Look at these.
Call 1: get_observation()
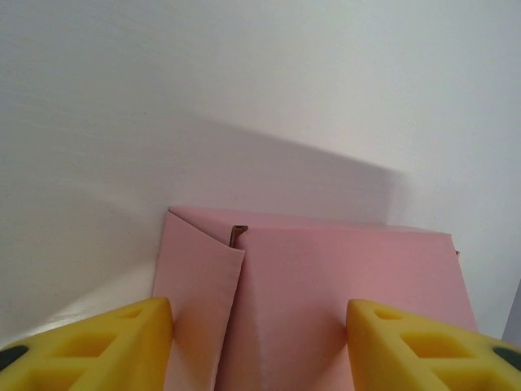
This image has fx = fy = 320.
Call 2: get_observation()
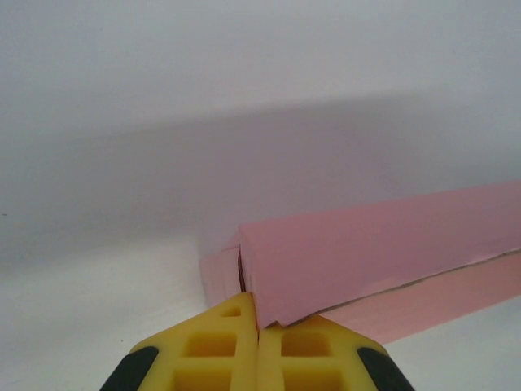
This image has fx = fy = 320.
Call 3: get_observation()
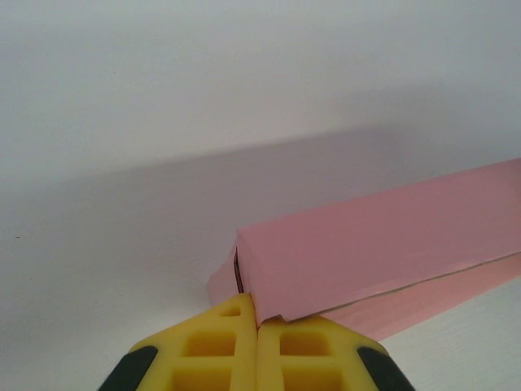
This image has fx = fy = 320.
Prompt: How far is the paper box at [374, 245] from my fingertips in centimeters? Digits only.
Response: 3.9

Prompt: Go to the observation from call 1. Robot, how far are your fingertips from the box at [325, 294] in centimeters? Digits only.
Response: 1.9

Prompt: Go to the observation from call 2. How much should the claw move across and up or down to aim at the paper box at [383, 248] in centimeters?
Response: right: 3.7, up: 1.3

